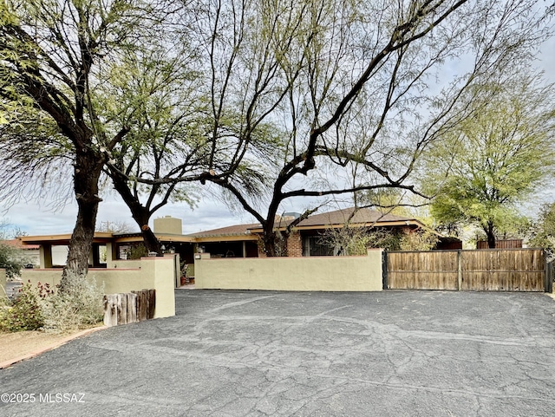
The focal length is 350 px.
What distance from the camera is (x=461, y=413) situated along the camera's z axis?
3287mm

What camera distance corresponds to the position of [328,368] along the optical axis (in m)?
4.56

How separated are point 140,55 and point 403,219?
1226cm

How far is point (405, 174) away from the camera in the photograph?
1116 cm

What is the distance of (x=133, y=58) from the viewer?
28.3 ft

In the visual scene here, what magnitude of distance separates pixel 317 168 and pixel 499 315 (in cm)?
741

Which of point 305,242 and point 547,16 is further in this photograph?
point 305,242

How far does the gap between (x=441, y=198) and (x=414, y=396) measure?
15.2 meters

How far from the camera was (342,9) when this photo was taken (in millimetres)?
8438

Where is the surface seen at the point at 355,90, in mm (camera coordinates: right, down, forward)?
(1963, -2951, 8766)

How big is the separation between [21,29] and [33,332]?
6075 mm

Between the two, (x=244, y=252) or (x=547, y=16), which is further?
(x=244, y=252)

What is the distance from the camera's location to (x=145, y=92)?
899 centimetres

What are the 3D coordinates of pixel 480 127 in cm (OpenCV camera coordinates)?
(837, -332, 1442)

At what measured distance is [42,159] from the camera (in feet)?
35.4

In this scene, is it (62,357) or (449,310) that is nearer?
(62,357)

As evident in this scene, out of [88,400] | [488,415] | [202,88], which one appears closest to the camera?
[488,415]

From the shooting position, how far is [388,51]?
775 cm

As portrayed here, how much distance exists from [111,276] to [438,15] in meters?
10.3

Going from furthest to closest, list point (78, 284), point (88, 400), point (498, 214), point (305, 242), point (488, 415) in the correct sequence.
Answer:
point (305, 242) > point (498, 214) > point (78, 284) > point (88, 400) > point (488, 415)

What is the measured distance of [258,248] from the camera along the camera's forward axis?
1938 centimetres

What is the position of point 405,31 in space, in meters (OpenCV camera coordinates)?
(2.73, -3.77, 7.47)

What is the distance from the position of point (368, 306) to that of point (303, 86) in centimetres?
660
